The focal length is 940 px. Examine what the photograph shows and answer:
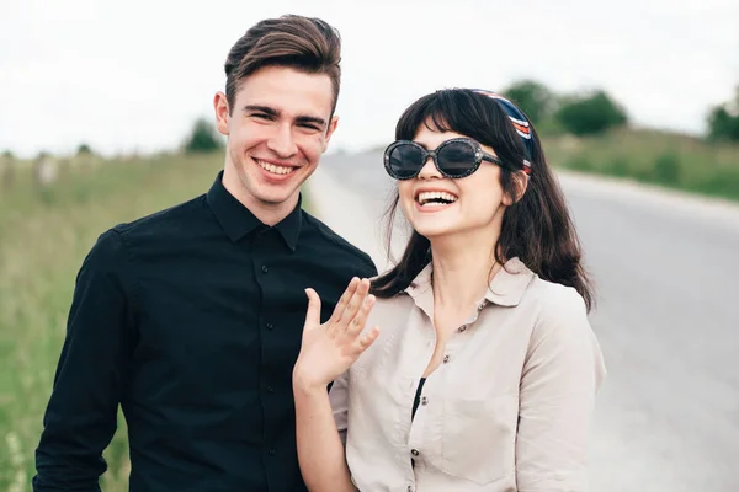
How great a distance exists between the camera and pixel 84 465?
8.54 ft

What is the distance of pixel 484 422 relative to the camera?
7.82 feet

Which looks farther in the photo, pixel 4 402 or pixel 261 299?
pixel 4 402

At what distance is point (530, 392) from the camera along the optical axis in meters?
2.38

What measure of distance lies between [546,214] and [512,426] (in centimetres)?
69

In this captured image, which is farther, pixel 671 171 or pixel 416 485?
pixel 671 171

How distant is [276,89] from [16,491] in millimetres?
2043

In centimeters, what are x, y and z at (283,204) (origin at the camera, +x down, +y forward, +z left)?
(-13, 290, 26)

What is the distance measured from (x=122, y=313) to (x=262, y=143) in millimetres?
649

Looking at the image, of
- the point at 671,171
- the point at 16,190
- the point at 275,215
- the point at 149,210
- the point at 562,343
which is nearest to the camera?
the point at 562,343

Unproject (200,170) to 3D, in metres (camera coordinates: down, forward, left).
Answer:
(-1.90, 23.64, 4.24)

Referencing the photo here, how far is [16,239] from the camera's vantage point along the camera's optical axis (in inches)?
461

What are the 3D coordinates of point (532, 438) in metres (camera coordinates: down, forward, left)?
(0.48, 2.36, -0.41)

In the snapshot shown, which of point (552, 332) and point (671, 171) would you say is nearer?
point (552, 332)

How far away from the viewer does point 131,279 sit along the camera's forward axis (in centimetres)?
262

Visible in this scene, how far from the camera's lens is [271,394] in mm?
2709

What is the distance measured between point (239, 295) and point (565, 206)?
1.02m

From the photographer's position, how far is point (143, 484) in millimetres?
2670

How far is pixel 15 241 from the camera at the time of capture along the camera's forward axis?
11516 mm

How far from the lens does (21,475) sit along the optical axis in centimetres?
368

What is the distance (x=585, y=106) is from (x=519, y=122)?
4675cm

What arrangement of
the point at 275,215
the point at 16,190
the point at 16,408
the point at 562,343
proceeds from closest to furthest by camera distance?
the point at 562,343 < the point at 275,215 < the point at 16,408 < the point at 16,190

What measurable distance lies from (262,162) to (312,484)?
95 centimetres
